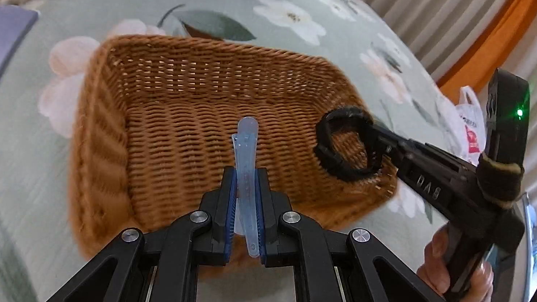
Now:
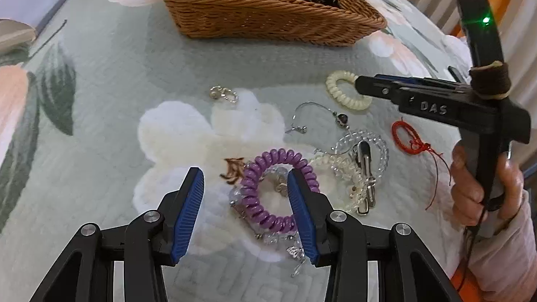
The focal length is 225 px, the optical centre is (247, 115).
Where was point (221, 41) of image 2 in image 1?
hidden
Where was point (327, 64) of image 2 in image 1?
hidden
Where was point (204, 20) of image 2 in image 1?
hidden
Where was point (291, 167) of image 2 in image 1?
out of view
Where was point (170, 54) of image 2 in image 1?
hidden
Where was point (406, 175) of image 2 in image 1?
out of view
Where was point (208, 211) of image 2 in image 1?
out of view
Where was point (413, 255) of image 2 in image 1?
on the gripper
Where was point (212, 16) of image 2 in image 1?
hidden
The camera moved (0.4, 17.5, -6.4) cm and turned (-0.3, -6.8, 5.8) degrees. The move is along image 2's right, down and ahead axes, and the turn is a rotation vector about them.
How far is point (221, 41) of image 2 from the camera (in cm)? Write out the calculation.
In image 1: hidden, so can't triangulate
Depth: about 22.2 cm
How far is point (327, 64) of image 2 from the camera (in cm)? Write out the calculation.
In image 1: hidden, so can't triangulate
Depth: about 24.1 cm
